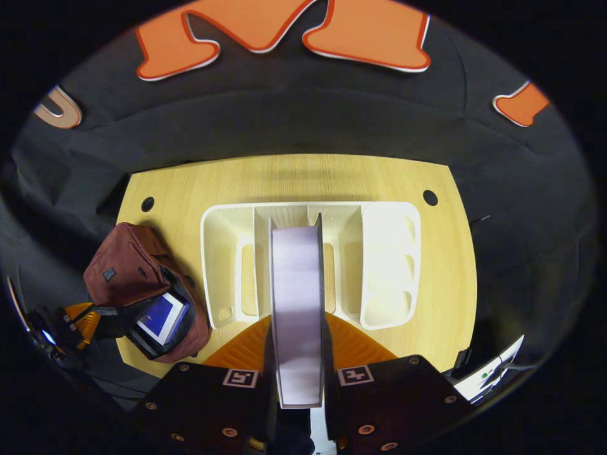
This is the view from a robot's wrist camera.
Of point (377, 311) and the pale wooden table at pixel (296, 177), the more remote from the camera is the pale wooden table at pixel (296, 177).
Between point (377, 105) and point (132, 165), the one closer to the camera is point (377, 105).
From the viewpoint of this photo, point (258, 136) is 39 cm away.
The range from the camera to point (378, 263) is 29 cm.
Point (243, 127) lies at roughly 34 cm from the camera.
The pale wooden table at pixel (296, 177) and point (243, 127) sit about 22 cm from each other.
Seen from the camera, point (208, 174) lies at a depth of 53 cm.
